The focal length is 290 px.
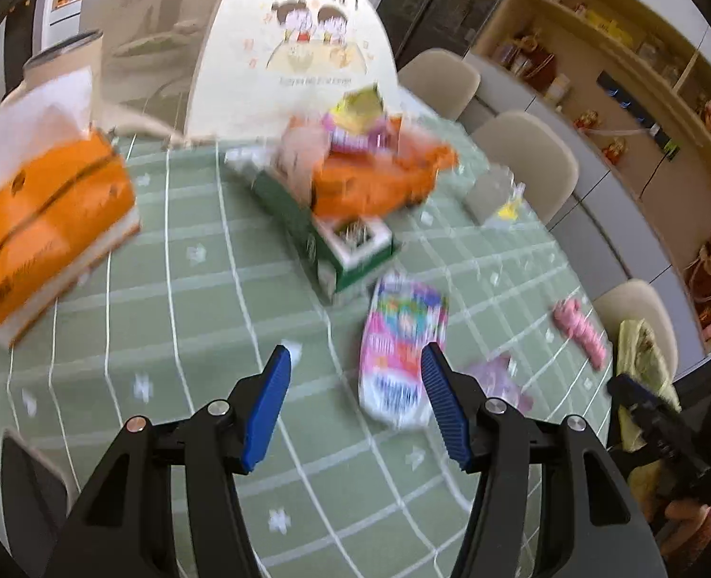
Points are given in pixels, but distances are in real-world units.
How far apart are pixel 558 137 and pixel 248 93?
3.357ft

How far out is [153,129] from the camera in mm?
224

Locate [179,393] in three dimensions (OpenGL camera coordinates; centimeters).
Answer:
(-10.4, -6.2, -14.2)

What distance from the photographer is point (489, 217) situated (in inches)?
13.42

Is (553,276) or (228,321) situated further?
(553,276)

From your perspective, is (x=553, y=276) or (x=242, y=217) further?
(x=553, y=276)

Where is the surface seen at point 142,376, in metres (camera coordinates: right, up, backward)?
(-0.128, -0.053, -0.135)

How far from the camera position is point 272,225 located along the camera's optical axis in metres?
0.230

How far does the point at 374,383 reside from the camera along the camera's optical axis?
0.175 metres

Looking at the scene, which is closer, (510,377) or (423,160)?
(423,160)

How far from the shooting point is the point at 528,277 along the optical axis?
13.49 inches

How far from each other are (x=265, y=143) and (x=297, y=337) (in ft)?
0.651

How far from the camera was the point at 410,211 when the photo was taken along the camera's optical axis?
309 millimetres

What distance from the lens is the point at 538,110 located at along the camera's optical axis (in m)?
0.832

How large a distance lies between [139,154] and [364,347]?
0.926ft

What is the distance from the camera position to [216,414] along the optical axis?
7.0 cm

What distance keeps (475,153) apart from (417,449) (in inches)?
21.48

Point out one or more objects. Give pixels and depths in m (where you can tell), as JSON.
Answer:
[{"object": "orange wrapper", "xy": [372, 182], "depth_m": 0.187}, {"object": "cartoon-print chair cover", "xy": [300, 59], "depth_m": 0.275}, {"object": "green box", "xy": [338, 244], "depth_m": 0.206}, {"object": "orange tissue box", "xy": [44, 229]}]
